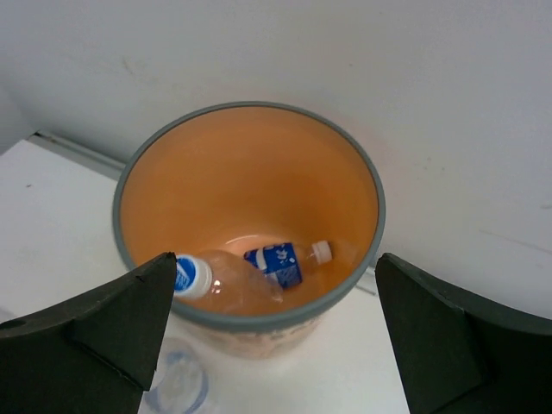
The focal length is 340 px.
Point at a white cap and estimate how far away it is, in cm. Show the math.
Position in the image: (321, 247)
Opposite edges: (318, 241), (326, 261)
Apparent span = √((326 − 318)² + (261 − 241)²) = 22 px
Real span ≈ 2.9 cm
Depth = focal length × real span ÷ apparent span = 340 × 2.9 ÷ 22 = 44.8 cm
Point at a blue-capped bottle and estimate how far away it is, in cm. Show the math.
Position in the image: (285, 262)
Opposite edges: (261, 270), (331, 255)
Apparent span = √((331 − 261)² + (270 − 255)²) = 72 px
Real span ≈ 9.8 cm
Depth = focal length × real span ÷ apparent span = 340 × 9.8 ÷ 72 = 46.3 cm
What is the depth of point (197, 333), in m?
0.47
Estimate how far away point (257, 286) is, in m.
0.42
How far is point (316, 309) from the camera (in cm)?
25.6
